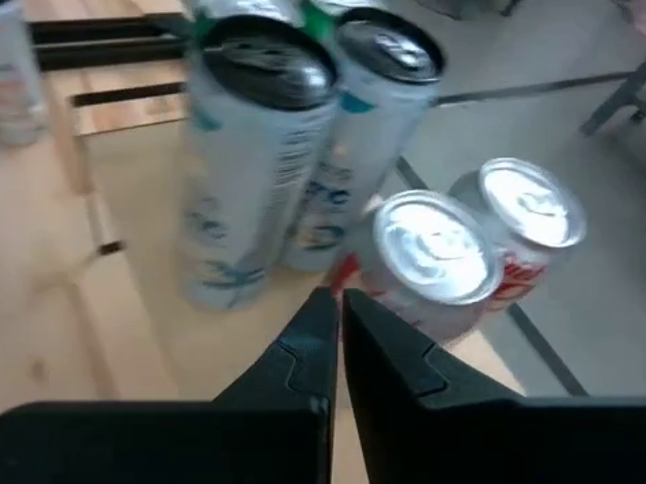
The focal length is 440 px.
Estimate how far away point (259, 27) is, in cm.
16.6
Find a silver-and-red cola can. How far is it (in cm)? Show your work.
Pixel: (528, 211)
Endpoints: (502, 158), (542, 279)
Size in the image = sqrt((542 - 502)^2 + (279 - 158)^2) = 127 px
Physical size: about 6.2 cm
Depth = focal length * physical size / size in the image = 440 * 6.2 / 127 = 21.5 cm
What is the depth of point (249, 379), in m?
0.06
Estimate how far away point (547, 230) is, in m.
0.20
